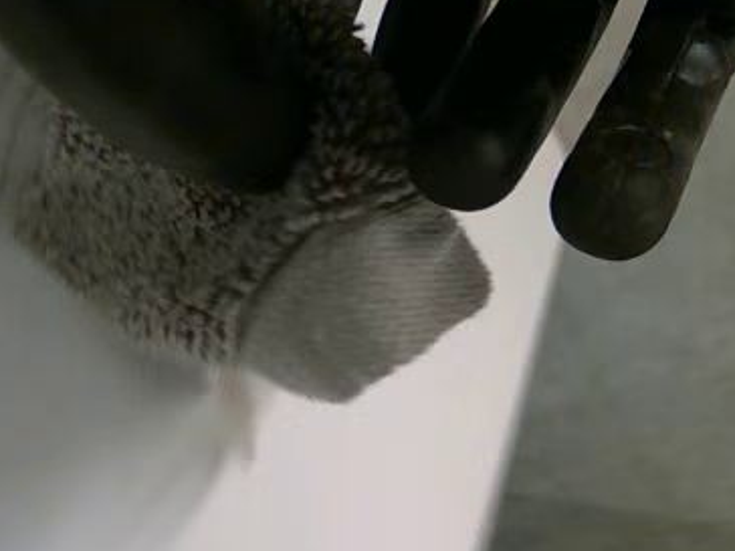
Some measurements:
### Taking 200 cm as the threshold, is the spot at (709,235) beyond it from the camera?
no

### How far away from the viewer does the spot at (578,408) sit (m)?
0.790 m

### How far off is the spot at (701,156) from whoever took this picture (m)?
0.631 m

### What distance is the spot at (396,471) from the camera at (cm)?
35.3 cm

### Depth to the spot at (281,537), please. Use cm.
28.3 cm

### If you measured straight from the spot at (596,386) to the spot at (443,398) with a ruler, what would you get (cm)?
41.5 cm

